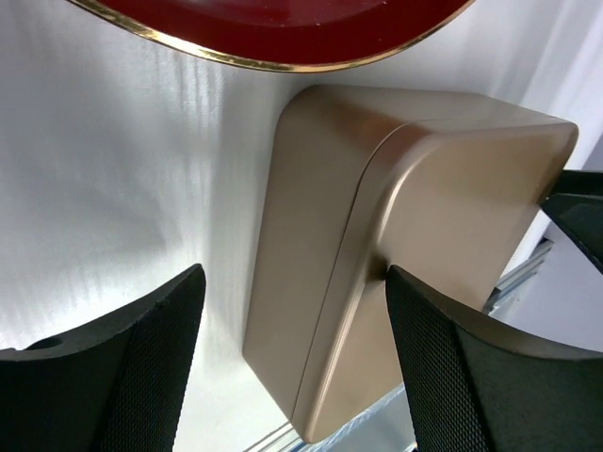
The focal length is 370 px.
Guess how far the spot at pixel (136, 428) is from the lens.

85 mm

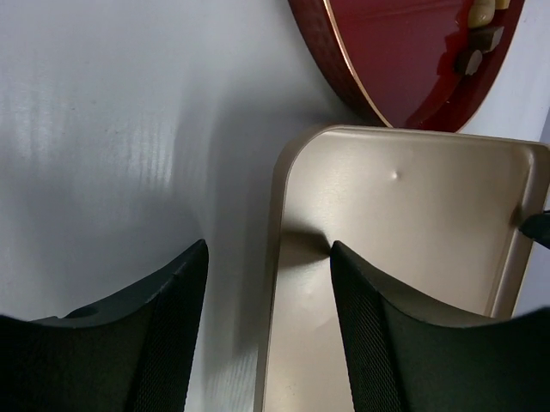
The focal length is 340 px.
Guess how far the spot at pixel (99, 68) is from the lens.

107 mm

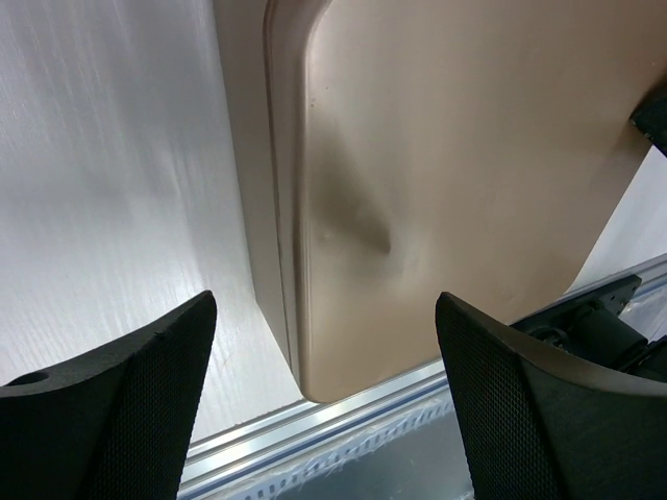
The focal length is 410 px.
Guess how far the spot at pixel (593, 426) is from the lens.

63 mm

